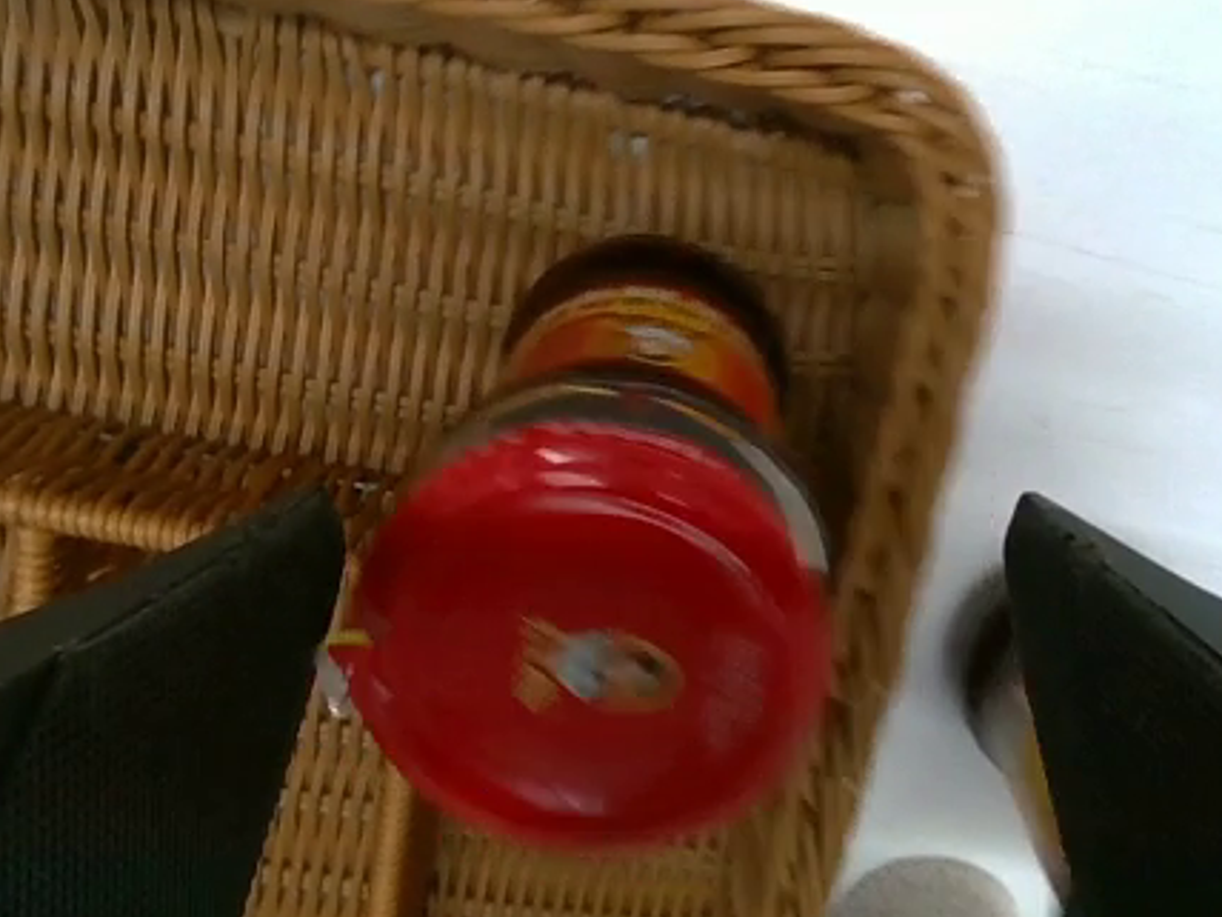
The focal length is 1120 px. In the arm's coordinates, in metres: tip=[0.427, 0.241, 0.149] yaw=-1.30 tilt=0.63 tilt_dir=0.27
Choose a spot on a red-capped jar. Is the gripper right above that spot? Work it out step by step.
Red-capped jar: at (586, 649)
Spot straight below the gripper: (670, 518)
Error right in the image ≈ -0.010 m
Error up in the image ≈ -0.015 m
Image right, in the arm's axes = (cos(yaw), sin(yaw)) = (cos(-1.30), sin(-1.30)) = (0.267, -0.964)
Image up, in the arm's axes = (-sin(yaw), cos(yaw)) = (0.964, 0.267)
Move = error right × image right + error up × image up = -0.010 × (0.267, -0.964) + (-0.015) × (0.964, 0.267) = (-0.017, 0.006) m
Goal = tip + move = (0.427, 0.241) + (-0.017, 0.006) = (0.410, 0.247) m
Distance to move = √((-0.017)² + 0.006²) = 0.018 m
Lined up (within 0.02 m)? 0.018 < 0.02, so yes
